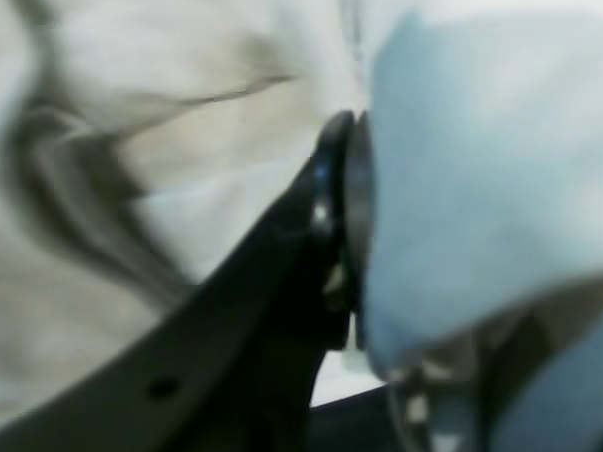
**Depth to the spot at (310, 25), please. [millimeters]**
About 160 mm.

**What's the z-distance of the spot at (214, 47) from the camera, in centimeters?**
16.9 cm, roughly.

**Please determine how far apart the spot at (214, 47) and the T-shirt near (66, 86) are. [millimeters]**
Somewhere around 50 mm.

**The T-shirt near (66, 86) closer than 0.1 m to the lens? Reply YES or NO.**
NO

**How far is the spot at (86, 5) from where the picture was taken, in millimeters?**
Close to 174 mm.

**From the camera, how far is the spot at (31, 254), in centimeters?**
Approximately 21.4 cm.

